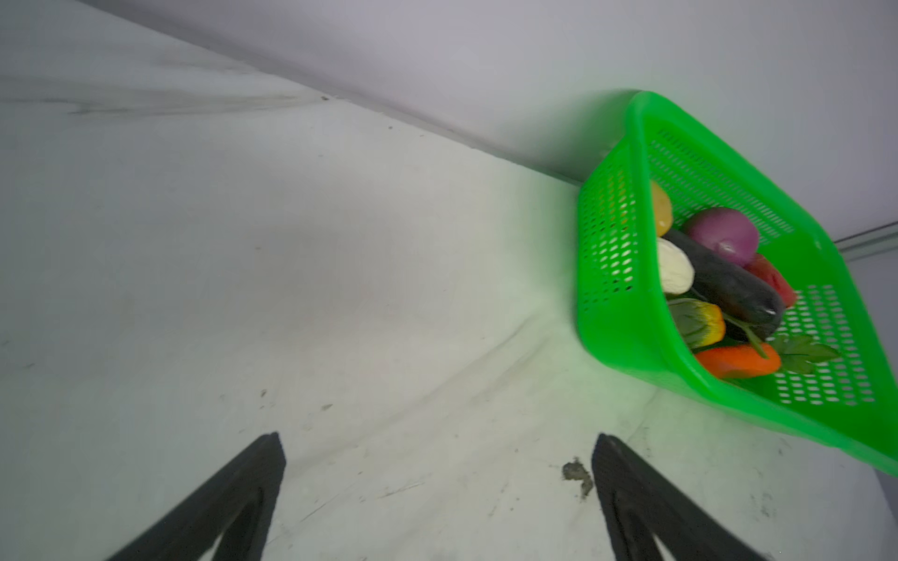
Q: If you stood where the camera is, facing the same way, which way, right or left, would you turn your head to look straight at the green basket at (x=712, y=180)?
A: right
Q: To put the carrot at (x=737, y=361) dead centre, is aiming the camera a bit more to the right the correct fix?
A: yes
